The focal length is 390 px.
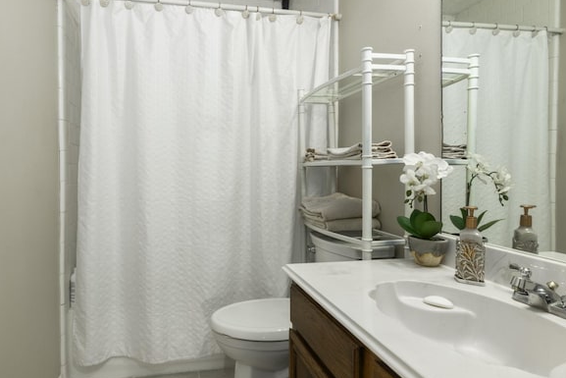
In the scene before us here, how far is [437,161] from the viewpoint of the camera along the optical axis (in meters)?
1.21

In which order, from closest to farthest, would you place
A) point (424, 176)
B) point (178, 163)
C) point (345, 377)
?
point (345, 377), point (424, 176), point (178, 163)

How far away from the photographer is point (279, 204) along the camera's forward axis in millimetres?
2136

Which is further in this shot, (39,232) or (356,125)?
(356,125)

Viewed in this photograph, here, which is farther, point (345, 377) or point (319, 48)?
point (319, 48)

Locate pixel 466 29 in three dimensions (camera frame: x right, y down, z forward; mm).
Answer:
(569, -493, 1209)

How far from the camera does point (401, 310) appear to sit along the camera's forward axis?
984 mm

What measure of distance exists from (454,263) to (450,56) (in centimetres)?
67

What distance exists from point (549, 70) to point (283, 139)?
4.40ft

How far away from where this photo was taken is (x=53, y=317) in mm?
1821

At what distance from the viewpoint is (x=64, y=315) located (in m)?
1.94

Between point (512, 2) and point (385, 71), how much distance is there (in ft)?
1.98

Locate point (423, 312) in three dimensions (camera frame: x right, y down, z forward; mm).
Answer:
(329, 291, 923)

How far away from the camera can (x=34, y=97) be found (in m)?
1.54

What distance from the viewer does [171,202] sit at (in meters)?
2.01

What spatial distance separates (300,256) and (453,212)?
1.07 metres

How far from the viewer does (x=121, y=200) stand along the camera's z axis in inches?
76.9

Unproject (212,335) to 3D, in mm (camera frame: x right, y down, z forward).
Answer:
(-386, 797, 2110)

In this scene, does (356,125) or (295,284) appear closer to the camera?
(295,284)

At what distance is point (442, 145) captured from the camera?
4.35 feet

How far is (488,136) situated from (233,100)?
1309mm

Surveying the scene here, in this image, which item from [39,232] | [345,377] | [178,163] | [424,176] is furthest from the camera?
[178,163]

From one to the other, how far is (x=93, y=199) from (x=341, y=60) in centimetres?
153
